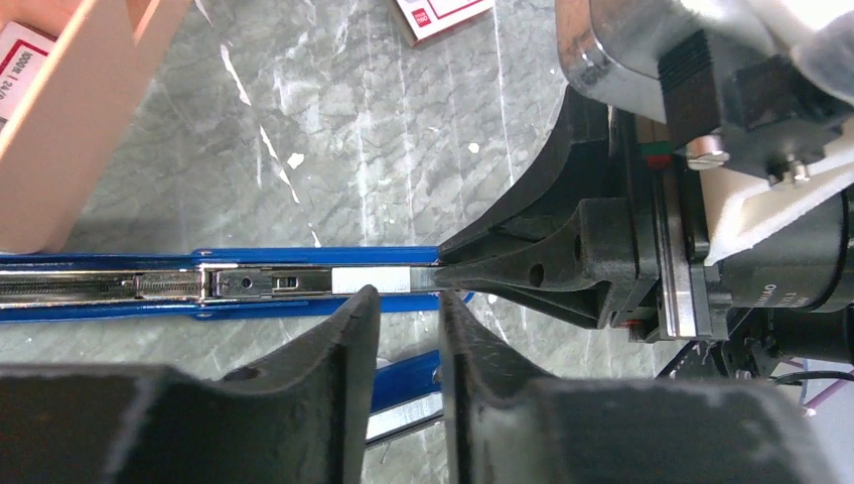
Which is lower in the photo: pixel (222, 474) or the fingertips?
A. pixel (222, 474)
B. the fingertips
A
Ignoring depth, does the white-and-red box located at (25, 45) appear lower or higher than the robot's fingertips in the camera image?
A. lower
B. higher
B
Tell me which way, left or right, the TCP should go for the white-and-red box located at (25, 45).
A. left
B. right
A
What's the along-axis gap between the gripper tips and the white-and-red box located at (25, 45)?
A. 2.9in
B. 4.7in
A
